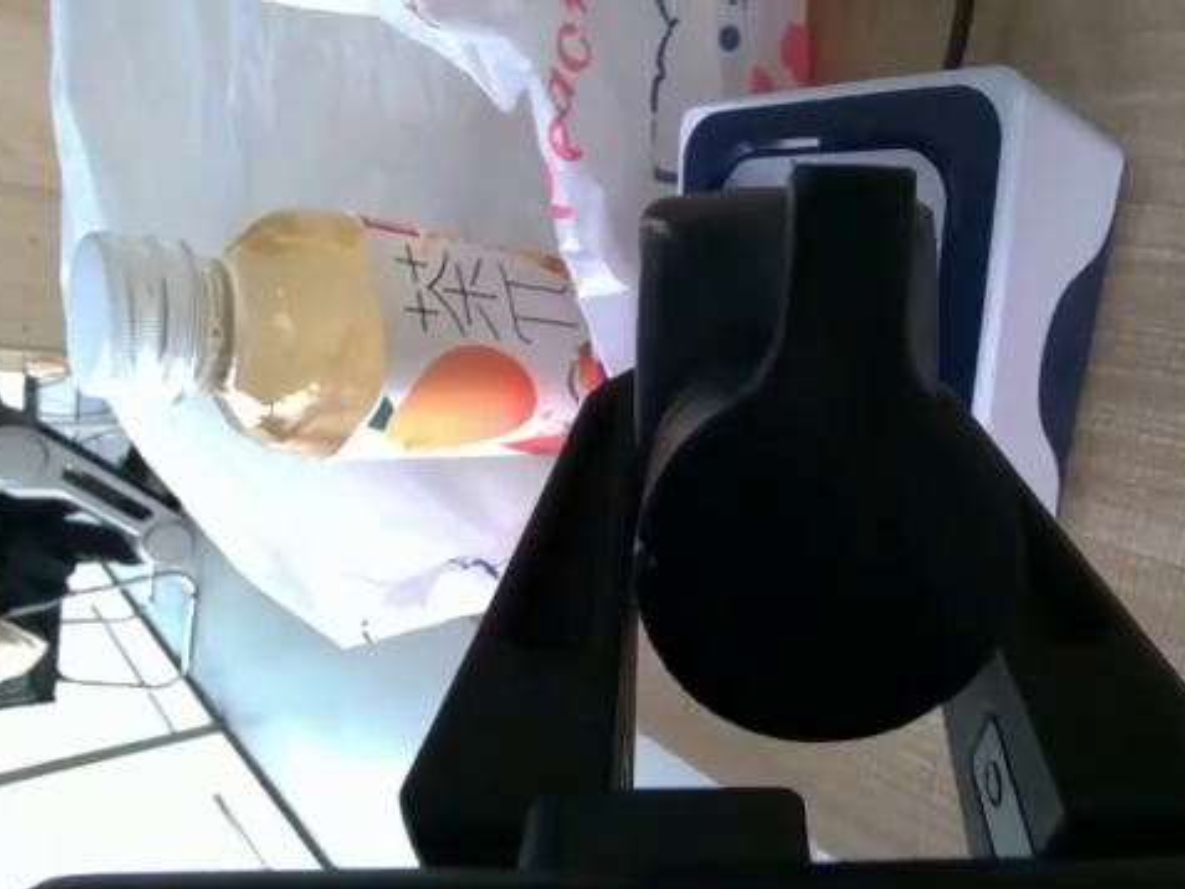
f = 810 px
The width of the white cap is 0.036 m.
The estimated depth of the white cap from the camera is 0.180 m.
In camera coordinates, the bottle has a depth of 0.205 m.
